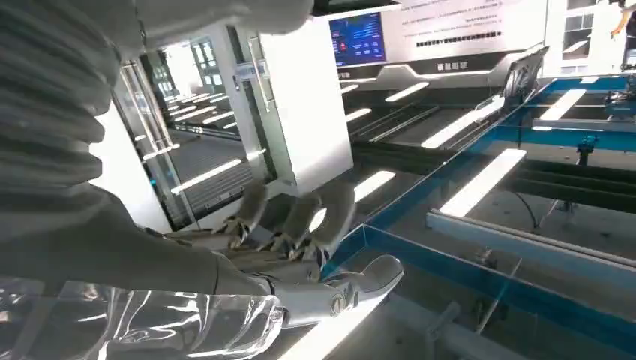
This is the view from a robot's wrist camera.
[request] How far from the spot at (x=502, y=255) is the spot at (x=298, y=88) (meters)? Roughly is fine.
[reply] Estimated: 2.38 meters.
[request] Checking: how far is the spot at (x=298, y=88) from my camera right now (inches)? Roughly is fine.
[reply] The spot at (x=298, y=88) sits about 132 inches away.
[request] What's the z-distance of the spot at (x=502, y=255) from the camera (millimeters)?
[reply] Roughly 2299 millimeters.
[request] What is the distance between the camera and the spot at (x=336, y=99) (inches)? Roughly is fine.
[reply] Roughly 146 inches.
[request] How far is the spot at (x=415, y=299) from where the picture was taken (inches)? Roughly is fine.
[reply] Approximately 86 inches.
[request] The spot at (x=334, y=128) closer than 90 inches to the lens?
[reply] Nope
